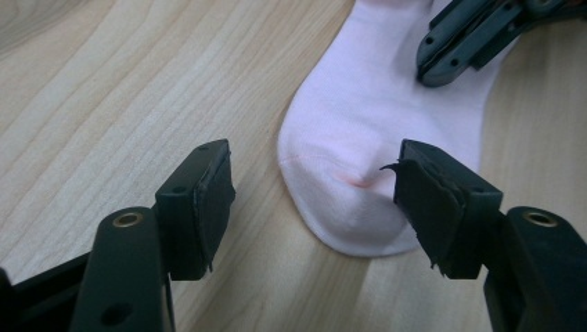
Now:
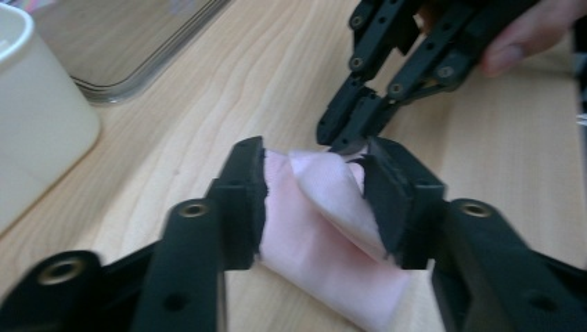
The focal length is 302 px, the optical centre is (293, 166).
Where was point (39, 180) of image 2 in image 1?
out of view
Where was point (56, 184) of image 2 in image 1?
out of view
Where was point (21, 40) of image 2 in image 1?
out of view
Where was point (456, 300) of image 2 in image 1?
on the gripper
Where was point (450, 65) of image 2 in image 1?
moved
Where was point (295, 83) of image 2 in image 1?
out of view
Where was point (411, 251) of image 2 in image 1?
on the gripper
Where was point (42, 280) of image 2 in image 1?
on the gripper
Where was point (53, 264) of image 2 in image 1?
on the gripper
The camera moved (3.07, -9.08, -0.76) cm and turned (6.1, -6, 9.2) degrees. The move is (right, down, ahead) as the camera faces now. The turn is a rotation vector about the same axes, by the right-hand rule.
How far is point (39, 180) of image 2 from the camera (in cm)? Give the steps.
In image 1: out of view, so can't triangulate
Depth by eye ≈ 17.1 cm
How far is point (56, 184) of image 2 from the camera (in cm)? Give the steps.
In image 1: out of view, so can't triangulate
Depth by eye ≈ 18.5 cm
